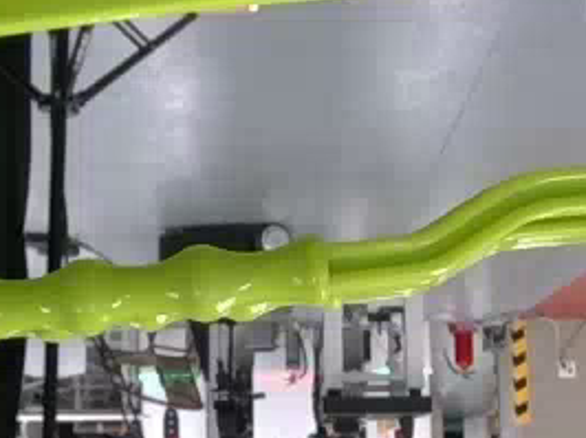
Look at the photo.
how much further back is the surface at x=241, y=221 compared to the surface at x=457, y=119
The gap is 0.83 m.
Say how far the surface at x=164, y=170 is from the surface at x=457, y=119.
Roughly 0.95 m in a straight line.
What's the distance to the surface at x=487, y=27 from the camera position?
About 2.09 m.
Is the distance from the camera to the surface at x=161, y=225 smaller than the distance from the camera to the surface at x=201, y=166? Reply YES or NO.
NO
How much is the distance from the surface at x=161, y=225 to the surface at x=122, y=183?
It comes to 0.47 m.
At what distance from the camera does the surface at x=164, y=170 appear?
Maybe 2.87 m.
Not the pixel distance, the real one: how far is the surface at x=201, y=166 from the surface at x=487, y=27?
Estimated: 1.10 m.
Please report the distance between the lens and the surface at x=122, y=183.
The surface at x=122, y=183 sits about 2.96 m away.
